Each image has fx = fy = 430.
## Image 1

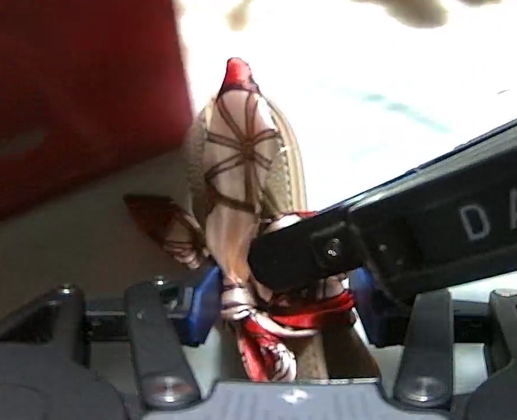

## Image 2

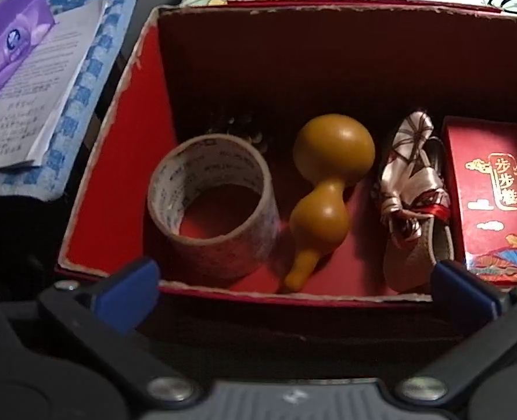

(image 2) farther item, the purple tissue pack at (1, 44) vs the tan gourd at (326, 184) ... The purple tissue pack.
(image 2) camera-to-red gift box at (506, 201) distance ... 250 millimetres.
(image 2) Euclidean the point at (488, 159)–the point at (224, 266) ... 193 millimetres.
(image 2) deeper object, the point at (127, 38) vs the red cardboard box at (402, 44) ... The point at (127, 38).
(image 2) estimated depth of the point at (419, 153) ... 270 millimetres.
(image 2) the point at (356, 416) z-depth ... 58 millimetres.
